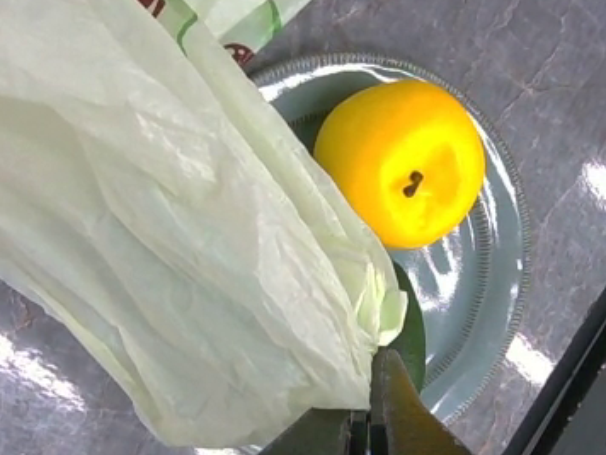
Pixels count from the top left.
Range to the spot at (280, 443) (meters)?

0.092 m

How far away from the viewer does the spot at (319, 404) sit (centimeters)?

11.1 cm

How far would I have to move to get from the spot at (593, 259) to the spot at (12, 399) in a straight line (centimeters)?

35.3 cm

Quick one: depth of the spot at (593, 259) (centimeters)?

43.1 cm

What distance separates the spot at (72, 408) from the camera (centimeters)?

32.3 cm

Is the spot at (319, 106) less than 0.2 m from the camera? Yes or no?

no

